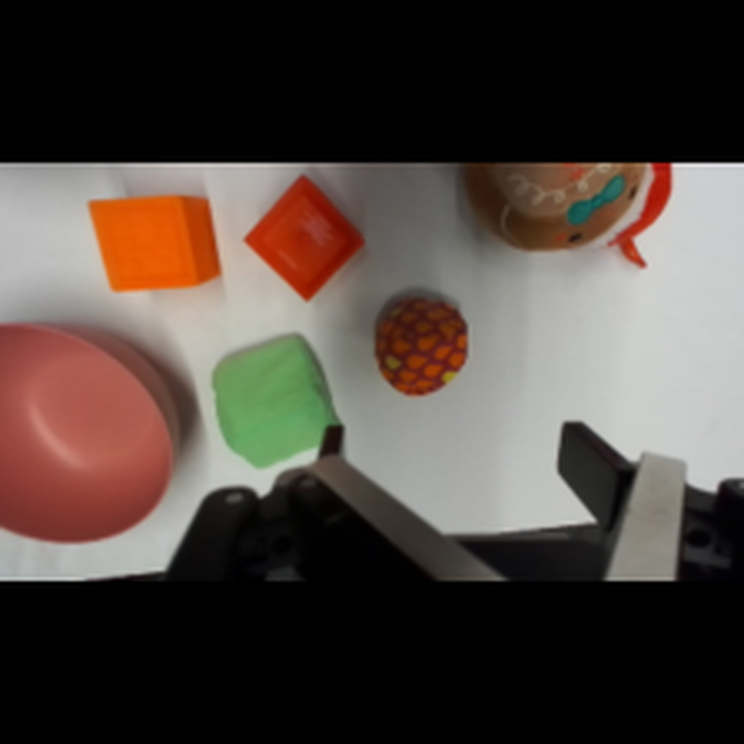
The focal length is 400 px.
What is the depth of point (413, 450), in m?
0.360
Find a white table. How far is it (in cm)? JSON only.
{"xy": [516, 383], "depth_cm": 34.3}
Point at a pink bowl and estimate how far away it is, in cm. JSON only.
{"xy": [74, 433], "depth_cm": 33.9}
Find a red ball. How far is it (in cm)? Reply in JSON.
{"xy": [420, 343], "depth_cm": 26.7}
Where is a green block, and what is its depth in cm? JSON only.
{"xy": [274, 400], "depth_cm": 30.1}
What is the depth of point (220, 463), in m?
0.358
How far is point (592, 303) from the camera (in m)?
0.322
